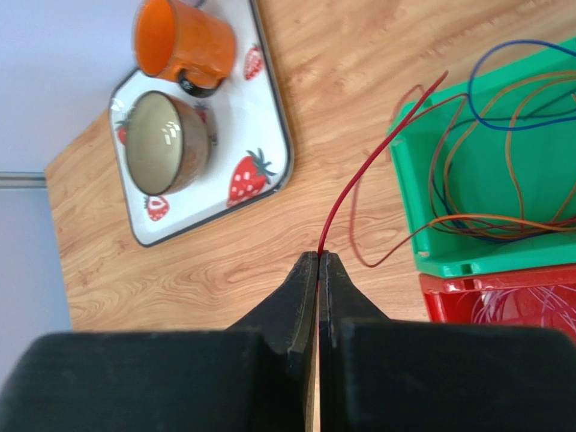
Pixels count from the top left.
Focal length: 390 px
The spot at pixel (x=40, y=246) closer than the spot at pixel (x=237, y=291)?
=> No.
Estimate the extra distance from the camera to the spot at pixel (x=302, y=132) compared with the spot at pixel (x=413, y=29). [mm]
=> I'd say 89 millimetres.
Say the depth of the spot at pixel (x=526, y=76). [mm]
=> It's about 212 millimetres away.
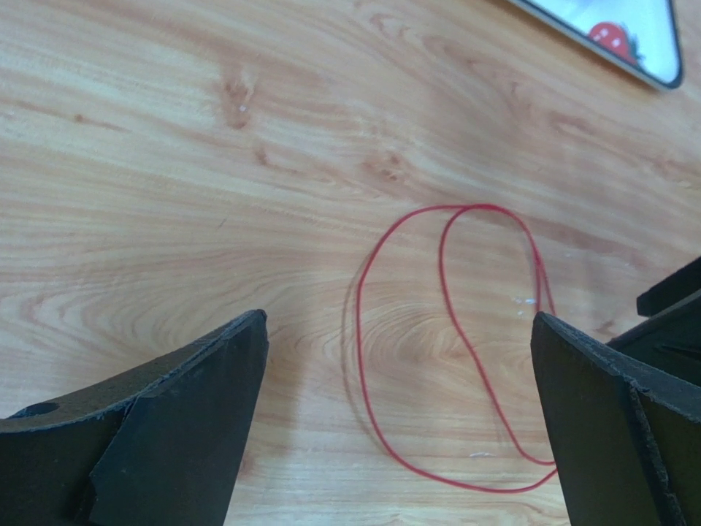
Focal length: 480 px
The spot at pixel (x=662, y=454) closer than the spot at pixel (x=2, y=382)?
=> Yes.
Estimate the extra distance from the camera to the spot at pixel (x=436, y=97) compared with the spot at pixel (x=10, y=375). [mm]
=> I'd say 122 millimetres.
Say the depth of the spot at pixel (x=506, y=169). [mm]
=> It's about 316 millimetres away.
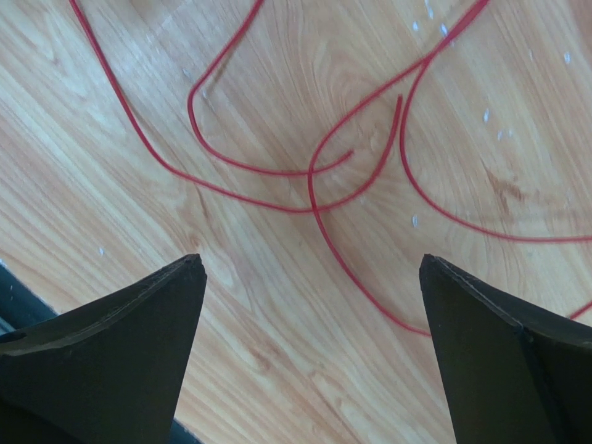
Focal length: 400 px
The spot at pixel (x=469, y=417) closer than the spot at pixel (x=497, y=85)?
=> Yes.
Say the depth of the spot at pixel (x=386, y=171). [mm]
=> It's about 173 millimetres away.
